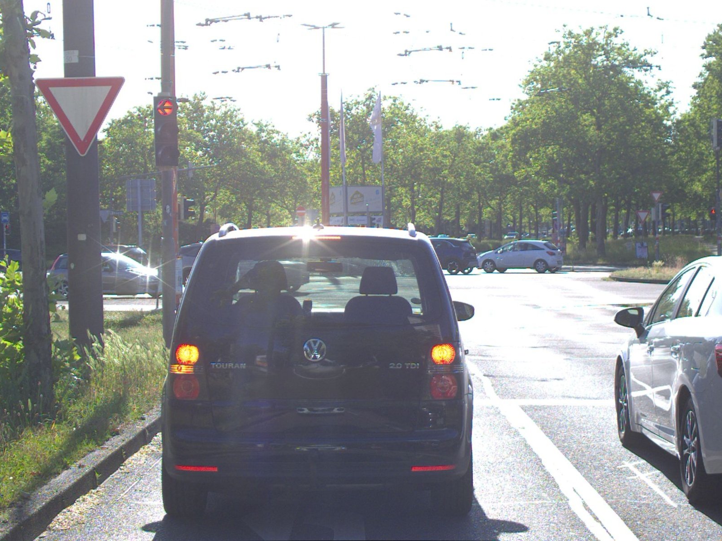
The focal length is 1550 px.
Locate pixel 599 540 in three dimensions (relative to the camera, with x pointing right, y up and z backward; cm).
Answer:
(124, -140, -806)

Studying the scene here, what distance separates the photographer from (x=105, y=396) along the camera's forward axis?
13043 millimetres

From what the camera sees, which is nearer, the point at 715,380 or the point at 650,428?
the point at 715,380

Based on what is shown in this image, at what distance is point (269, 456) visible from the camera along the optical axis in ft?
25.9

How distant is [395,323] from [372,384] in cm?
157

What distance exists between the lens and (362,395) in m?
8.03

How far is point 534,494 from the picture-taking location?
963 centimetres

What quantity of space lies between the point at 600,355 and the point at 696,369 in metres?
13.0

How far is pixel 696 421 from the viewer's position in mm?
9416

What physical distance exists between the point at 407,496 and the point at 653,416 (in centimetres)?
323

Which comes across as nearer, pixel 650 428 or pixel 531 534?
pixel 531 534

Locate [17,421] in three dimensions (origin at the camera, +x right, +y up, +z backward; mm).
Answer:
(-2451, -1074, -11048)

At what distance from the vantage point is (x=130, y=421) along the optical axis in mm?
11957

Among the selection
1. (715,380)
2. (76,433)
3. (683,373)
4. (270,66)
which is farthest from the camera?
(270,66)

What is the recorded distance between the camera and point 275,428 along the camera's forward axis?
26.3 ft

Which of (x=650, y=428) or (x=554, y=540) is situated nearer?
(x=554, y=540)

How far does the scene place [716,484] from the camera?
869 centimetres

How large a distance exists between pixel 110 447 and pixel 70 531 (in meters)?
2.47

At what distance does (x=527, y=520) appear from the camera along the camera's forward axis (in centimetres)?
865

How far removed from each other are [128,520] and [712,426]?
331 cm

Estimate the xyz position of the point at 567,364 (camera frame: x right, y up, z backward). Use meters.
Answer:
(2.69, -1.22, -20.13)

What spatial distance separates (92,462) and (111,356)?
4.12m

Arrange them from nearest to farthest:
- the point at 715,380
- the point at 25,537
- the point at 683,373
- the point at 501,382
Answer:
the point at 25,537 → the point at 715,380 → the point at 683,373 → the point at 501,382
